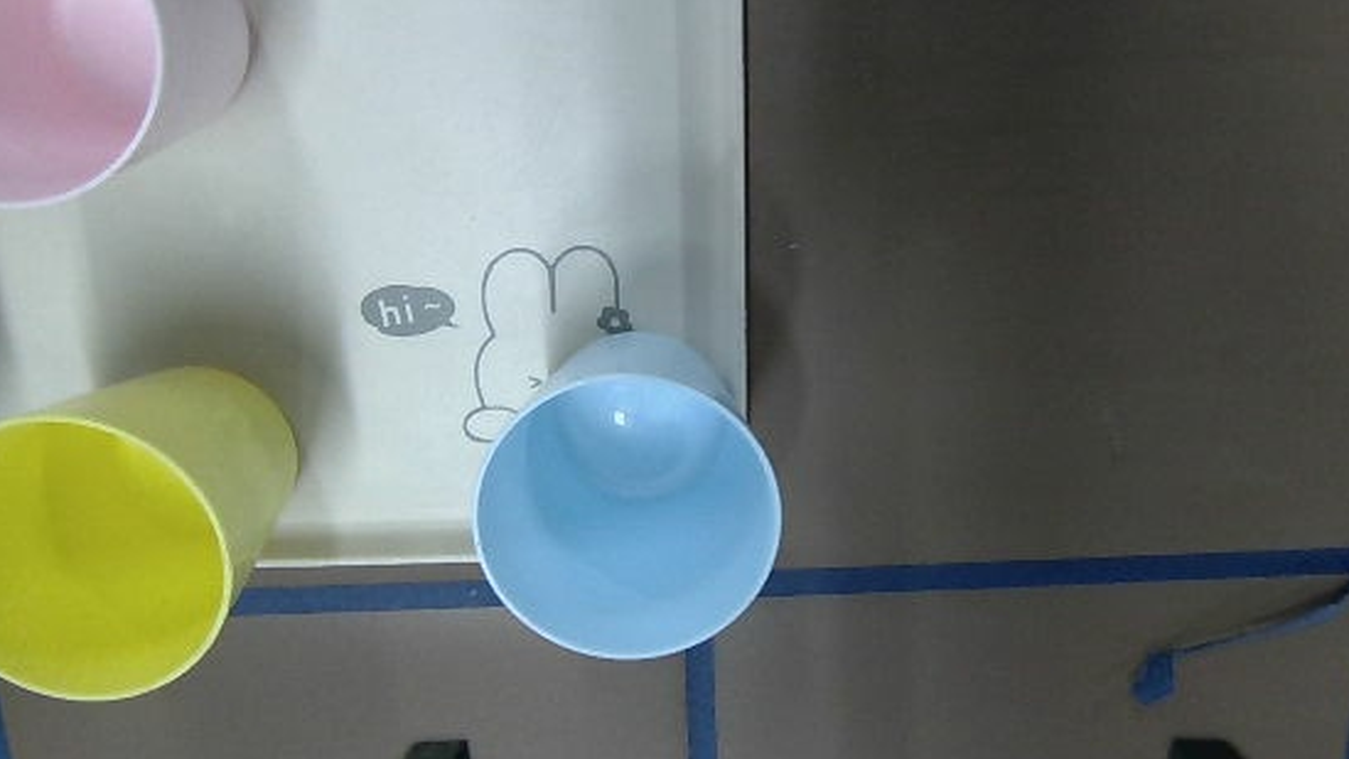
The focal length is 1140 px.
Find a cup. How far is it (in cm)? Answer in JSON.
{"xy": [114, 509], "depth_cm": 33.2}
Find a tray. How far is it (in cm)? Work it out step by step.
Pixel: (470, 170)
Edges: (106, 186), (743, 186)
Apparent span = 743 - 106 = 637 px
True span: about 18.8 cm
Depth = focal length * true span / apparent span = 1140 * 18.8 / 637 = 33.6 cm
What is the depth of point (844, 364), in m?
0.365
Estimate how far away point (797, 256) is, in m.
0.355
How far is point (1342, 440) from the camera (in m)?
0.381
